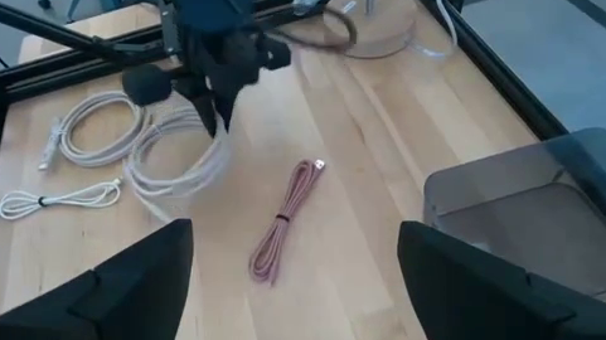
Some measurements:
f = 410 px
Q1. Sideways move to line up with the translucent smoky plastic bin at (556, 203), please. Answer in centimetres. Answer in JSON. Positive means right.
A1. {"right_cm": 30.4}

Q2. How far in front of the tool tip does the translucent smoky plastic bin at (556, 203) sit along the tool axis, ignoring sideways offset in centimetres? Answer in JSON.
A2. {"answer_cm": 29.7}

